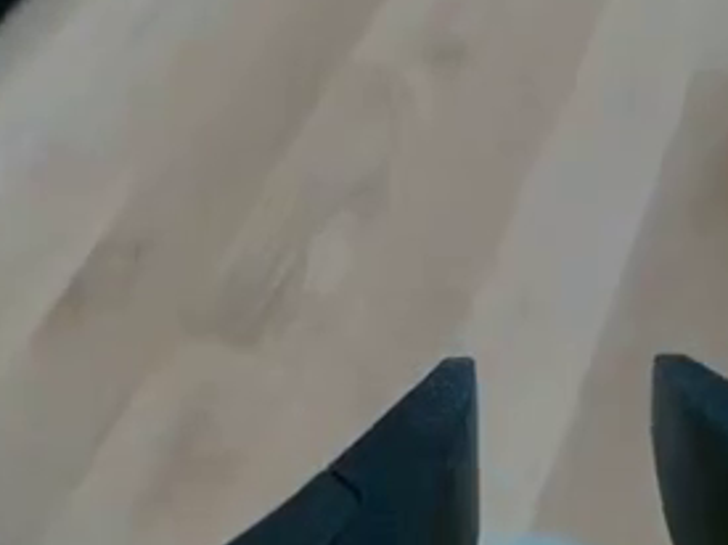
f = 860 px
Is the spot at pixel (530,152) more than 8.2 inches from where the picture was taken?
Yes.

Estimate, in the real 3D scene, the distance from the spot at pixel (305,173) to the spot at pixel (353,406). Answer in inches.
4

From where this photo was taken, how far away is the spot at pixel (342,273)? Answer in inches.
13

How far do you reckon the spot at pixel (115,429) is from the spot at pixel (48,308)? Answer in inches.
2

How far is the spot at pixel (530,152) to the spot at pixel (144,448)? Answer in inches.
7

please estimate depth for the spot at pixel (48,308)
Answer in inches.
13

